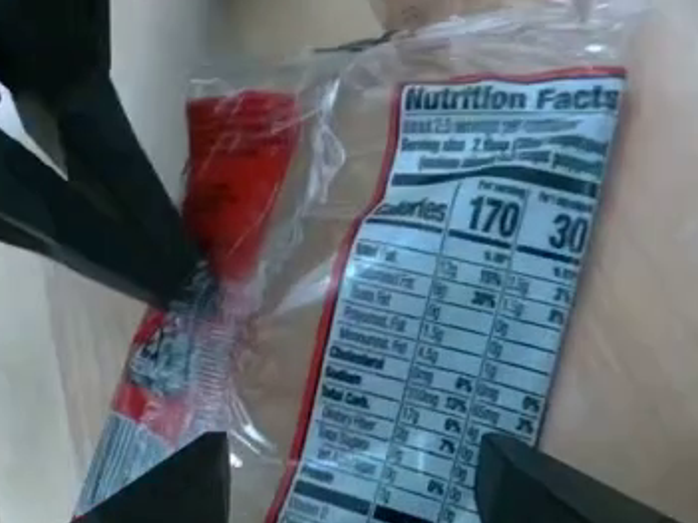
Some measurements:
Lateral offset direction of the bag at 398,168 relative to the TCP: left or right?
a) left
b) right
b
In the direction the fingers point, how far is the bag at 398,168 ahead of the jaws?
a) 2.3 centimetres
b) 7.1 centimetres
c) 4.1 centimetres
c
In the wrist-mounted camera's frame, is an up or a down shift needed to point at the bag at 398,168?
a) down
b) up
b
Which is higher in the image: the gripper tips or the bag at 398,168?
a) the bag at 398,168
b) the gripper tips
a
